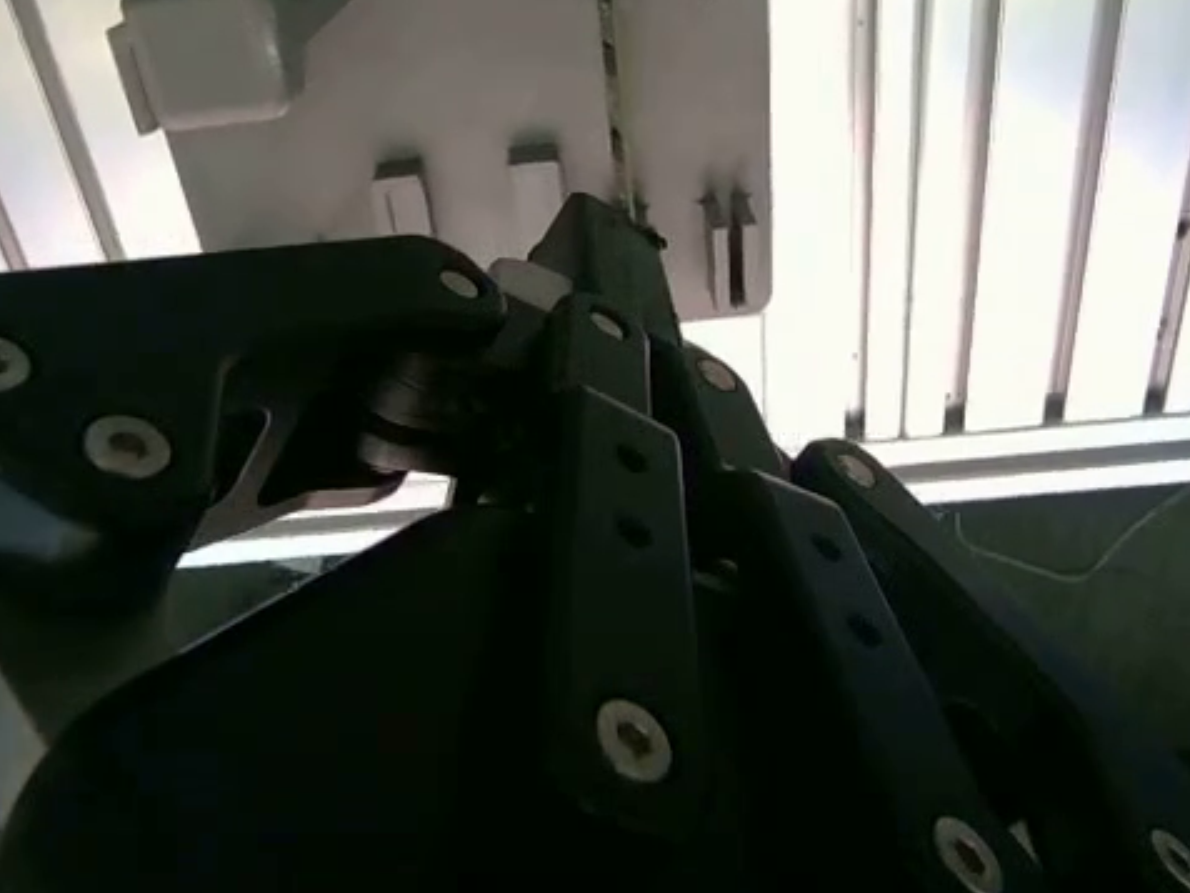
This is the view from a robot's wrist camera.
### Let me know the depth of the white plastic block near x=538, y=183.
Seen from the camera, the white plastic block near x=538, y=183 lies at a depth of 0.337 m.

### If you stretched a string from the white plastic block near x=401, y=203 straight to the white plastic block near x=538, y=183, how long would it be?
The straight-line distance between the white plastic block near x=401, y=203 and the white plastic block near x=538, y=183 is 0.048 m.

